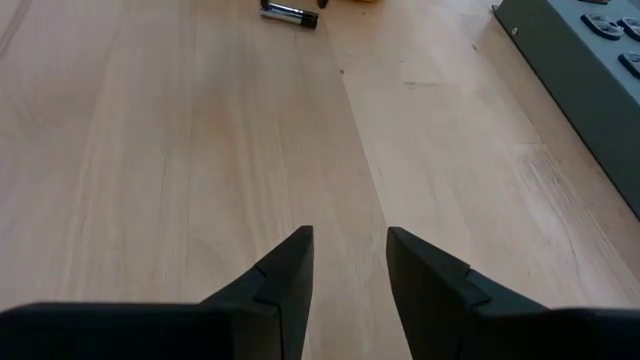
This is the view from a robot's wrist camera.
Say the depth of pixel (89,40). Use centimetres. 19.0 cm.
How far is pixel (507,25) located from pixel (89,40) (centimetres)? My estimate is 33.5 cm.
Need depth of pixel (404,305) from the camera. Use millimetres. 91 mm or so.
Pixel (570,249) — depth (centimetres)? 17.9 cm or so.
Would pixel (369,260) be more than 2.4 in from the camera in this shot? Yes
